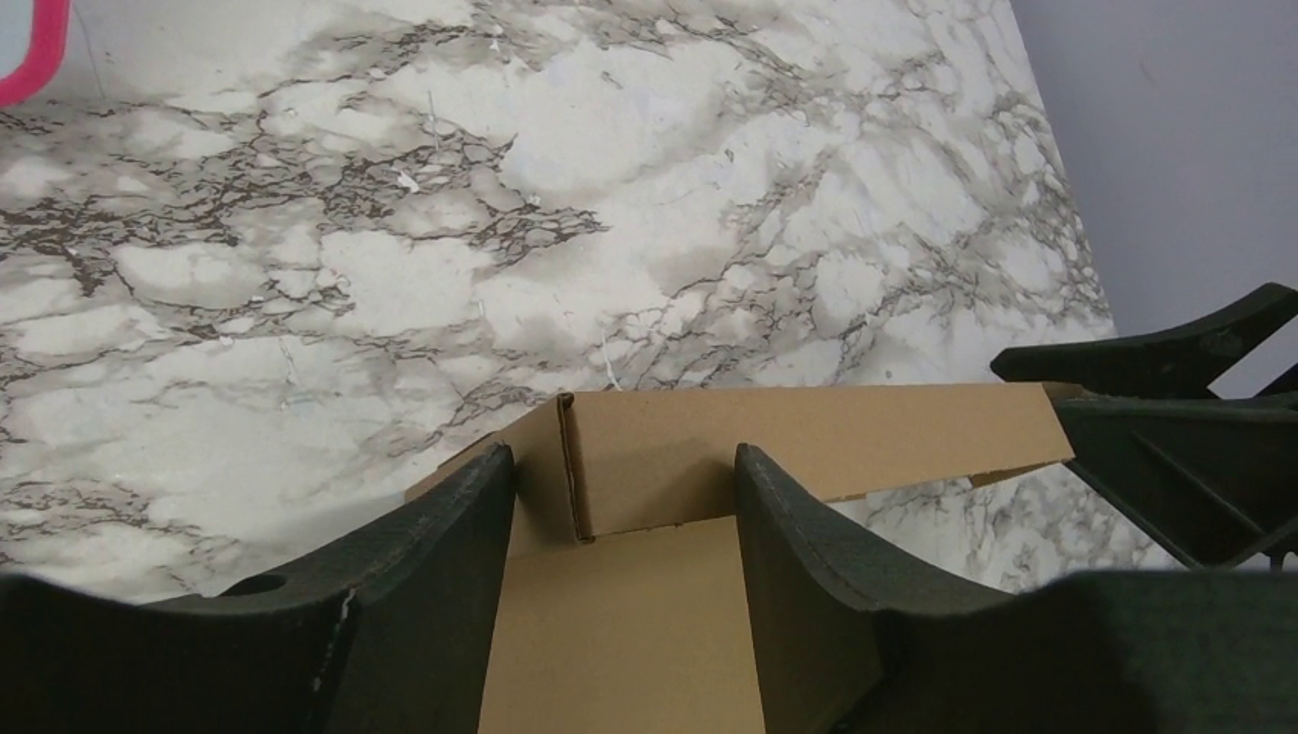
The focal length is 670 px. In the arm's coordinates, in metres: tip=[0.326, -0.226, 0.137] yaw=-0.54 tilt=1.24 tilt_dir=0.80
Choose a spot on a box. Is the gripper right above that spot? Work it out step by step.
Box: at (623, 641)
Going straight down, the gripper lands at: (622, 458)
Gap right in the picture ≈ 0.077 m
Gap up in the picture ≈ -0.051 m
Picture right, in the arm's axes = (cos(yaw), sin(yaw)) = (cos(-0.54), sin(-0.54)) = (0.858, -0.514)
Picture up, in the arm's axes = (-sin(yaw), cos(yaw)) = (0.514, 0.858)
Move = gap right × picture right + gap up × picture up = 0.077 × (0.858, -0.514) + (-0.051) × (0.514, 0.858) = (0.040, -0.083) m
Goal = tip + move = (0.326, -0.226) + (0.040, -0.083) = (0.366, -0.309) m
Length of the move = √(0.040² + (-0.083)²) = 0.092 m
Lined up (within 0.02 m)? 0.092 ≥ 0.02, so no
